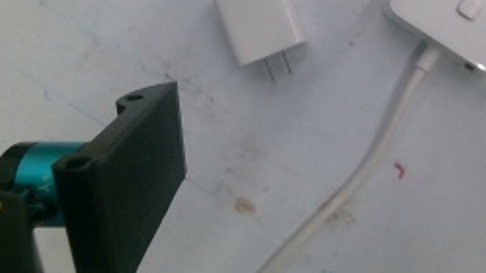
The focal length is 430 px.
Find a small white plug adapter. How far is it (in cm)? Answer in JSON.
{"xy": [260, 24], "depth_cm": 26.4}
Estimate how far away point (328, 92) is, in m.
0.293
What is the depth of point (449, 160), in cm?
29.1
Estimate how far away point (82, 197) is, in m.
0.069
